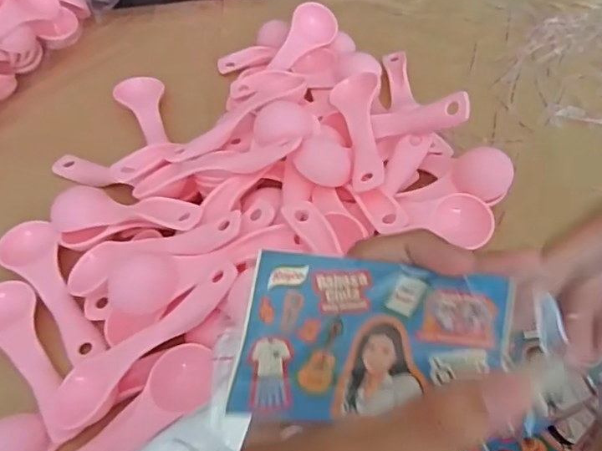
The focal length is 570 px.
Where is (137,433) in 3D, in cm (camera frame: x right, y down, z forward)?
(-7.7, 10.1, 28.2)

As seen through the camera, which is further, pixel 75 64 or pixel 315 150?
pixel 75 64

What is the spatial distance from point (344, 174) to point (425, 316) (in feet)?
0.521

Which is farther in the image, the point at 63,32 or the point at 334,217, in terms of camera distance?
the point at 63,32

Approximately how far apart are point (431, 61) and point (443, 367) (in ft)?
1.069

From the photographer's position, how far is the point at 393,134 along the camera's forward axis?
35.1 cm

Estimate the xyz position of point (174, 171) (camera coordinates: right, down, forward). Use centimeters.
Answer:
(-7.7, -3.3, 37.0)

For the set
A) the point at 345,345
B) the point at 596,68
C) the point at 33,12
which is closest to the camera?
the point at 345,345

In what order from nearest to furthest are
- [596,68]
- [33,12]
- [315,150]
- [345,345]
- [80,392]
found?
1. [345,345]
2. [80,392]
3. [315,150]
4. [596,68]
5. [33,12]

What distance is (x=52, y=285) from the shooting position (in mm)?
352

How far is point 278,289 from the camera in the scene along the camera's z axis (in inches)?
8.04

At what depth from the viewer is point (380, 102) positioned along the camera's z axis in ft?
1.405

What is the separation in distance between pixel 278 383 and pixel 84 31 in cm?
44.7

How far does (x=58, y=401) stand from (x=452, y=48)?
0.377 metres

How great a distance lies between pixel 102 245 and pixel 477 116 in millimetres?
265

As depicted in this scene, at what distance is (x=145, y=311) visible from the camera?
0.309m

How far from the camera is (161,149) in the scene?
1.258ft

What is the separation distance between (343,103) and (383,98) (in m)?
0.063

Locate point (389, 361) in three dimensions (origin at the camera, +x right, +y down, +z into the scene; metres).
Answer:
(0.031, 0.047, 0.191)

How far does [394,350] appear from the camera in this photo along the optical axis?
0.193 meters

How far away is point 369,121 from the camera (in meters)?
0.357

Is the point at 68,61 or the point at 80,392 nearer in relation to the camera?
the point at 80,392

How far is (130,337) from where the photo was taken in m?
0.304
